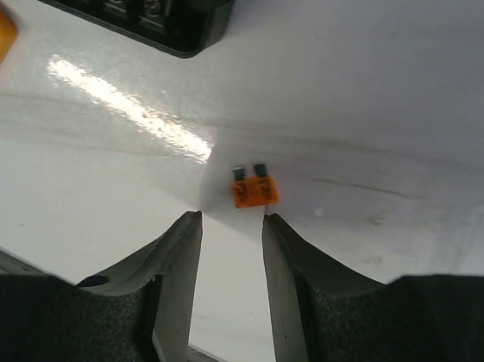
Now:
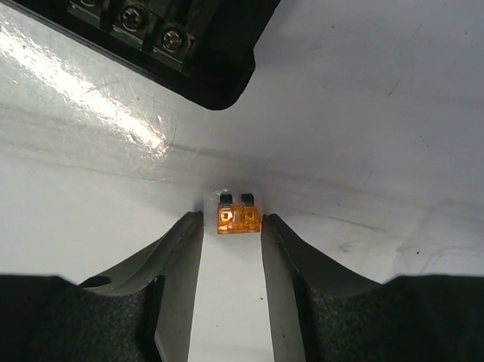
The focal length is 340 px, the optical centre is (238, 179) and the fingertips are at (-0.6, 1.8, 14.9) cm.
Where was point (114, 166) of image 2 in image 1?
[131, 144]
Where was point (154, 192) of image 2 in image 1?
[170, 167]
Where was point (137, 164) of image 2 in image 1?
[150, 140]
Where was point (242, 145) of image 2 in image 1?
[247, 111]
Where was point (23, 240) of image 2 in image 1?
[65, 223]
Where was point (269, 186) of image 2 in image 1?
[283, 154]
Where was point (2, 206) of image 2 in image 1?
[45, 190]
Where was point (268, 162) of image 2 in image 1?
[277, 128]
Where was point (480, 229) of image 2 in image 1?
out of view
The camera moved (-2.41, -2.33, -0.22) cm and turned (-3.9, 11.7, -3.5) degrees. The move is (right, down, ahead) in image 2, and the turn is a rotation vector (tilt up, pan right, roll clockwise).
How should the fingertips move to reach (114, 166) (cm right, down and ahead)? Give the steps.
Same point in image 1: (131, 144)
Lens distortion: small
Without the rotation = (131, 144) rotated by (3.9, -11.7, 3.5) degrees = (50, 107)
Disparity in x = 50 - 114 = -64 px
Pixels from centre = 50 - 238 = -188 px
Depth = (focal length * move right - pixels from centre * move ahead) / disparity = (340 * (-2.41) - (-188) * (-0.22)) / (-64) = (-819.4 - 41.36) / (-64) = -860.76 / (-64) = 13.4 cm
Right of the camera = (x - centre x) * depth / focal length = (114 - 238) * 13.4 / 340 = -4.9 cm
Down from the camera = (y - centre y) * depth / focal length = (166 - 179) * 13.4 / 340 = -0.5 cm
From the fingertips = (right, down, depth) - fingertips = (-4.9, -0.5, 13.4) - (-0.6, 1.8, 14.9) = (-4.3, -2.3, -1.5) cm
Would closing now pinch that exact spot? no
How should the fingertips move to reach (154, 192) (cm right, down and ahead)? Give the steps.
Same point in image 1: (170, 167)
Lens distortion: small
Without the rotation = (170, 167) rotated by (3.9, -11.7, 3.5) degrees = (95, 135)
Disparity in x = 95 - 154 = -59 px
Pixels from centre = 95 - 238 = -143 px
Depth = (focal length * move right - pixels from centre * move ahead) / disparity = (340 * (-2.41) - (-143) * (-0.22)) / (-59) = (-819.4 - 31.46) / (-59) = -850.86 / (-59) = 14.4 cm
Right of the camera = (x - centre x) * depth / focal length = (154 - 238) * 14.4 / 340 = -3.6 cm
Down from the camera = (y - centre y) * depth / focal length = (192 - 179) * 14.4 / 340 = 0.6 cm
From the fingertips = (right, down, depth) - fingertips = (-3.6, 0.6, 14.4) - (-0.6, 1.8, 14.9) = (-3.0, -1.2, -0.5) cm
Would closing now pinch that exact spot? maybe
